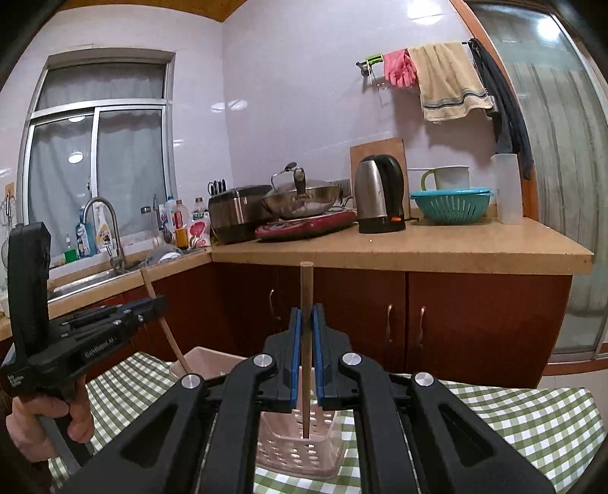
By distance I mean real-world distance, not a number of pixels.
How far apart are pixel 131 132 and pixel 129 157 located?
0.664 feet

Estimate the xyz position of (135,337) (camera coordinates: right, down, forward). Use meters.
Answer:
(-0.577, 0.275, 0.597)

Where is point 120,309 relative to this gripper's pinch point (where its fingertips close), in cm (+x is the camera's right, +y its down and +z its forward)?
(-16.8, 1.1, 2.7)

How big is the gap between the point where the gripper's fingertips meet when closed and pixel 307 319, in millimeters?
17

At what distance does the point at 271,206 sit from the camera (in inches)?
33.78

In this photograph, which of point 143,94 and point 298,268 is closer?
point 298,268

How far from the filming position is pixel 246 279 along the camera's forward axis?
76.6 centimetres

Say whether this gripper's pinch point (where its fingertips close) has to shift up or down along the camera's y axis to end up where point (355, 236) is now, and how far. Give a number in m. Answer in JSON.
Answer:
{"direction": "up", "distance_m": 0.094}

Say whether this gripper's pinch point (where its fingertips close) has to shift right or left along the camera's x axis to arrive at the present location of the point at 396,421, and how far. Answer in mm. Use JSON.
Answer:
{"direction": "right", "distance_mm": 22}

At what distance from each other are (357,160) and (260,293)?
0.707 metres

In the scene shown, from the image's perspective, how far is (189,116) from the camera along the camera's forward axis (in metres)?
1.264

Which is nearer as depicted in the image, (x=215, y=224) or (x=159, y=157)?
(x=215, y=224)

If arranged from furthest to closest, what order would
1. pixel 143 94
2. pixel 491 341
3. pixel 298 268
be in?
1. pixel 143 94
2. pixel 298 268
3. pixel 491 341

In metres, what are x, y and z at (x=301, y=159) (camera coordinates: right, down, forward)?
(-0.027, -0.522, 1.185)

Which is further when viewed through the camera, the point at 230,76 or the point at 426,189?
the point at 230,76

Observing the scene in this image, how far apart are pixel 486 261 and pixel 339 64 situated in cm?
114.6

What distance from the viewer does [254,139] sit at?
4.456 ft

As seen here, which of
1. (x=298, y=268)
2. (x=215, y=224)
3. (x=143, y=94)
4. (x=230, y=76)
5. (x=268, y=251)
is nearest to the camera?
(x=298, y=268)

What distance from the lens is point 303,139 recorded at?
44.89 inches

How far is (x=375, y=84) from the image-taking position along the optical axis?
32.22 inches

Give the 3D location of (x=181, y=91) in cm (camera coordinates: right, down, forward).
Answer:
(-88.8, -116.9, 116.9)

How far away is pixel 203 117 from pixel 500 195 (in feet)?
5.823

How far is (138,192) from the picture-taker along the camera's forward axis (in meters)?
1.203

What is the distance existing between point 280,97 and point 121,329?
143.7cm

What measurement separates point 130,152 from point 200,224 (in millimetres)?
848

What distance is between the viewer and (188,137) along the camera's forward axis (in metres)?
1.283

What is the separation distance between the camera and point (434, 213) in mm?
642
